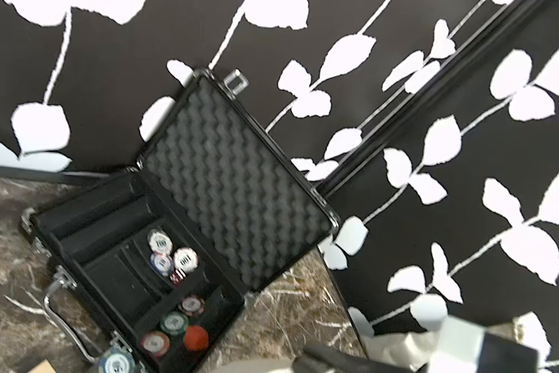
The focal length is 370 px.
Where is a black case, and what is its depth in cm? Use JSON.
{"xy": [211, 184], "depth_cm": 61.0}
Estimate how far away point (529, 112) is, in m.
0.695
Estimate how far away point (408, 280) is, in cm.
84.2
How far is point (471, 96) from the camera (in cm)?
77.0
